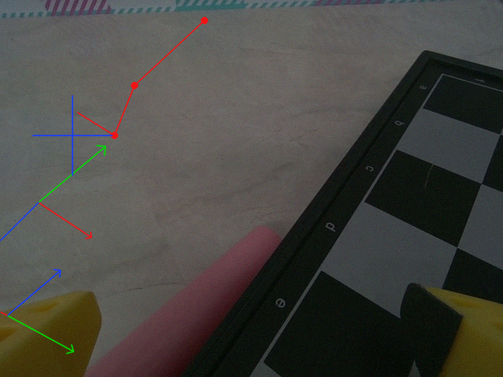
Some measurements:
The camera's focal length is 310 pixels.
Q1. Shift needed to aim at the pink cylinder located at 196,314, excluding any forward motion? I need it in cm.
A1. You'd go 2.2 cm to the left and 2.7 cm down.

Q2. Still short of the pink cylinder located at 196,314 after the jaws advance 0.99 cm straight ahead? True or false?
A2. True.

